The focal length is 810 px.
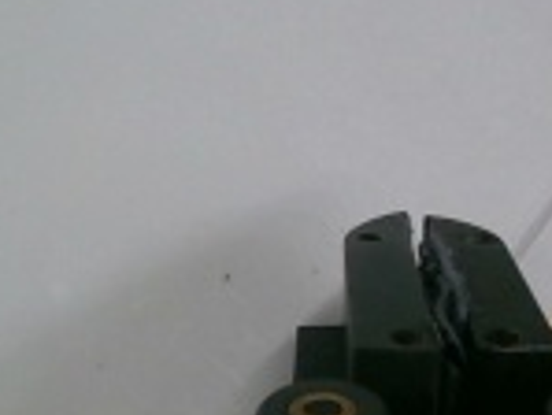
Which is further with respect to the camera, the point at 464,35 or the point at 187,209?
the point at 464,35

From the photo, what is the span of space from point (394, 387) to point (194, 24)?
7.3cm

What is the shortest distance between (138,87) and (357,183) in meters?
0.035

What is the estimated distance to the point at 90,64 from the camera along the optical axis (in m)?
0.117

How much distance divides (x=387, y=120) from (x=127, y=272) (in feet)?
0.167

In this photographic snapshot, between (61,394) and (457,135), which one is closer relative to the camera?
(61,394)

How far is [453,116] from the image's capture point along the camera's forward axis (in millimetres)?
136

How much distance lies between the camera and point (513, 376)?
74 mm

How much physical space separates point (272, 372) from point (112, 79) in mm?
47

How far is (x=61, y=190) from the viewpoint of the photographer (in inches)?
4.20

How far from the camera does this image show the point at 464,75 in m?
0.142

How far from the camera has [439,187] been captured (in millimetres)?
128

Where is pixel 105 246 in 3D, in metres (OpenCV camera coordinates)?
(-0.022, 0.005, 0.105)

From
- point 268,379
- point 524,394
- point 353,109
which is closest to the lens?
point 524,394

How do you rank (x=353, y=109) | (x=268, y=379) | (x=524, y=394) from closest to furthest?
(x=524, y=394)
(x=268, y=379)
(x=353, y=109)

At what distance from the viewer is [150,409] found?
0.318 feet

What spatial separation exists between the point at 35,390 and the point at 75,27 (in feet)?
0.175

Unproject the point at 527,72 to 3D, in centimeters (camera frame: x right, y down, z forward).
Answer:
(4.7, -2.5, 14.7)

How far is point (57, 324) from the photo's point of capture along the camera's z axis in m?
0.098

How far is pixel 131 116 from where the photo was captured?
4.56 inches

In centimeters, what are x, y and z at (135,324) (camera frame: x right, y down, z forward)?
(-1.7, 1.5, 10.2)

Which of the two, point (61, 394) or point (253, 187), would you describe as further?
point (253, 187)
